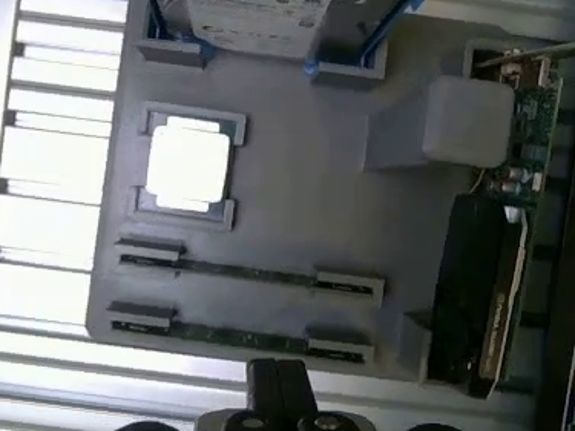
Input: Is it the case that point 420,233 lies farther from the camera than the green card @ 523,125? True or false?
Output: true
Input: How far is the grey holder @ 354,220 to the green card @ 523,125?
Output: 0.102 m
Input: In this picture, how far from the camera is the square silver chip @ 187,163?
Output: 0.322 m
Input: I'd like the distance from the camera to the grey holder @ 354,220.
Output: 0.345 m
